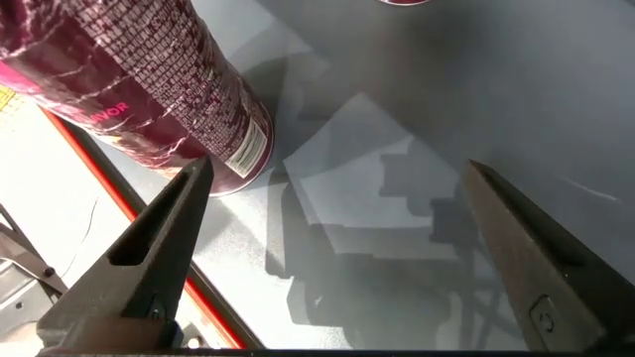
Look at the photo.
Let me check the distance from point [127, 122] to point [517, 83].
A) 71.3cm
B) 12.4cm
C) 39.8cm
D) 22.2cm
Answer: D) 22.2cm
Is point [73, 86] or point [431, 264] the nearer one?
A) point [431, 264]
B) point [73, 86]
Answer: B) point [73, 86]
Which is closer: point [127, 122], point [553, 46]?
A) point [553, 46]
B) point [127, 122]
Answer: B) point [127, 122]
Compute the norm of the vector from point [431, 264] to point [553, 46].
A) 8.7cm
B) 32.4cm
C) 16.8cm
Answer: C) 16.8cm
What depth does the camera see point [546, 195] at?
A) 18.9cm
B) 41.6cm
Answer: A) 18.9cm
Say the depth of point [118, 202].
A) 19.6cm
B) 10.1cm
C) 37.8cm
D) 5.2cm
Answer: A) 19.6cm
